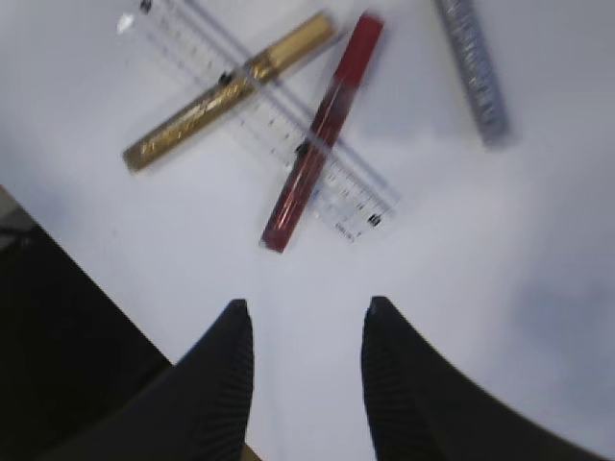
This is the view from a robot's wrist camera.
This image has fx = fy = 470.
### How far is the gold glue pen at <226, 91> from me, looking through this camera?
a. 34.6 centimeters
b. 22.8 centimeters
b.

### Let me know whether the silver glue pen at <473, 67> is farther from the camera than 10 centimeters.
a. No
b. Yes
b.

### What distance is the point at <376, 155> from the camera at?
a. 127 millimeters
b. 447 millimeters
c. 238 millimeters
c.

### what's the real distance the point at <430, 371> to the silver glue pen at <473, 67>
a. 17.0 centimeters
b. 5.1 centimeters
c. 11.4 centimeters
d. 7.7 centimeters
a.

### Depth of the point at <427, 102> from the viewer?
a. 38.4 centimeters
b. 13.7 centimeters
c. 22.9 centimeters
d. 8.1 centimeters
c.

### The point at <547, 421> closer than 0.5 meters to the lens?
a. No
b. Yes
b.

